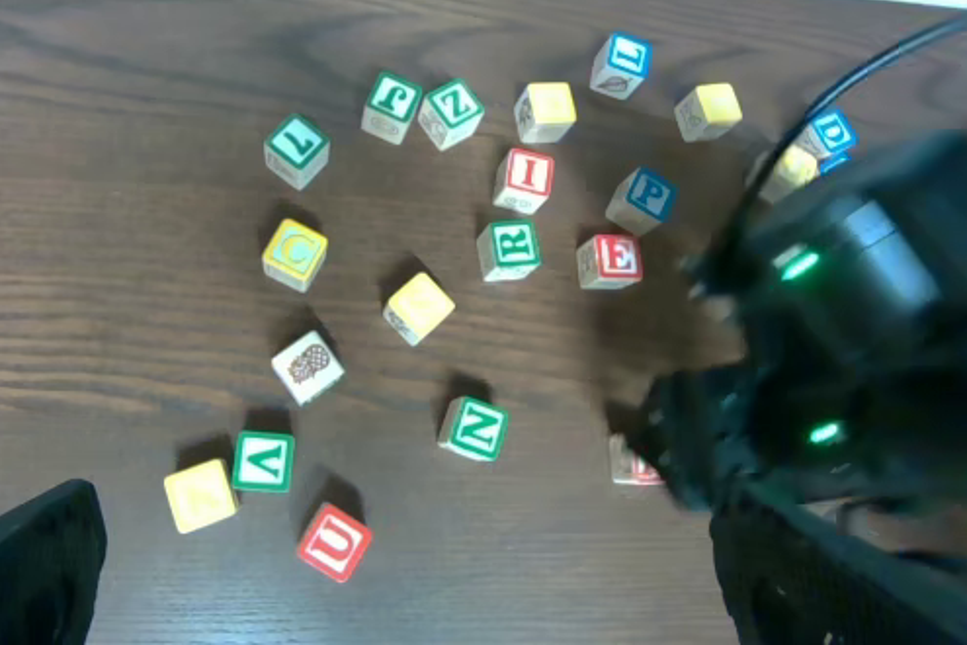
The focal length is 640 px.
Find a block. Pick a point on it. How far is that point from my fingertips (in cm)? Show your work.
Where the fingertips would meet: pixel (396, 518), depth ~ 9.5 cm
Block: pixel (196, 487), depth ~ 33.3 cm
Forward = object depth - fingertip depth = 33.3 - 9.5 = 23.8 cm
Right of the fingertips ~ -10.8 cm
Down from the fingertips ~ 6.8 cm
Distance = sqrt(forward**2 + right**2 + down**2) = sqrt(23.8**2 + (-10.8)**2 + 6.8**2) = 27.0 cm
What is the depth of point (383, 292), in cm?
40.9
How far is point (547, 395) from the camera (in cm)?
40.9
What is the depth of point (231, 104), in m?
0.426
